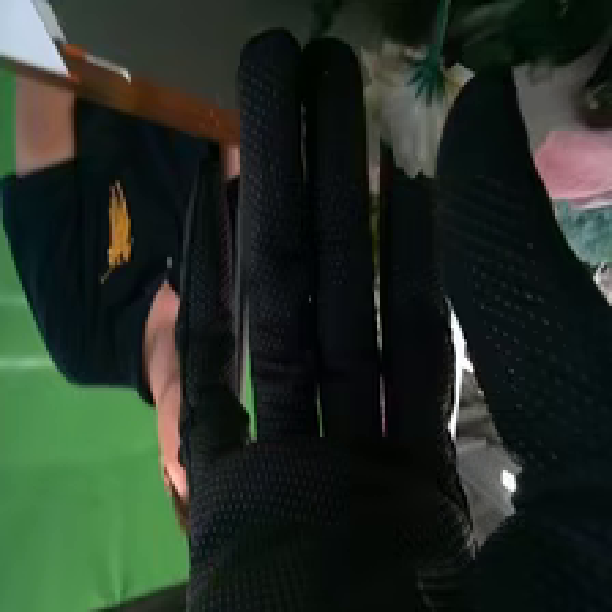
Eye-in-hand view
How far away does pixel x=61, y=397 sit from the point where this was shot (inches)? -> 42.5 in
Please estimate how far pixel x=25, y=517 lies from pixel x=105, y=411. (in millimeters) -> 291 mm
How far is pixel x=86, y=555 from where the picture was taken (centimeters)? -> 119.6 cm
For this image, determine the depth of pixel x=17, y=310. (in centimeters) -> 97.6 cm
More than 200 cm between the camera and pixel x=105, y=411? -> No
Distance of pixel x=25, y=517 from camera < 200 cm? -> Yes
